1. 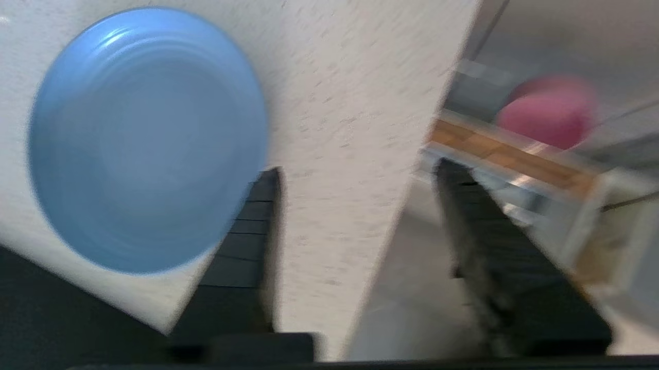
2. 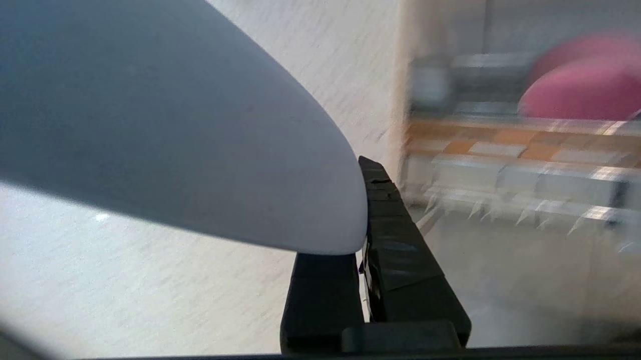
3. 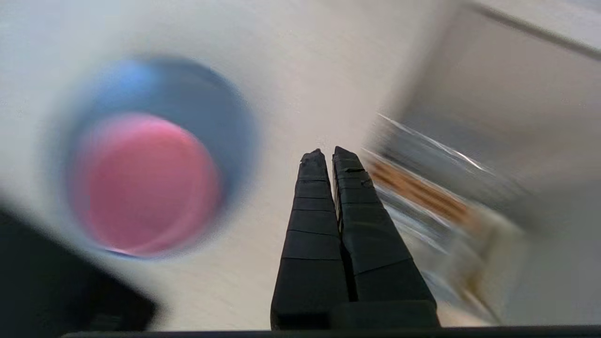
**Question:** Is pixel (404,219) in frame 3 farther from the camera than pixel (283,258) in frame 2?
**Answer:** yep

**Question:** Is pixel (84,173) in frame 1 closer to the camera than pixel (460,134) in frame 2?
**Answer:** yep

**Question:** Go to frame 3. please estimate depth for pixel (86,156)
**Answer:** 30.0 cm

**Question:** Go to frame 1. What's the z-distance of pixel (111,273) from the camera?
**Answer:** 28.2 cm

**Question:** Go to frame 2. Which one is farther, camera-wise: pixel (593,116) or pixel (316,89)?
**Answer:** pixel (593,116)

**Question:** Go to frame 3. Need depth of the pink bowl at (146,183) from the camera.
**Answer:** 29.7 cm

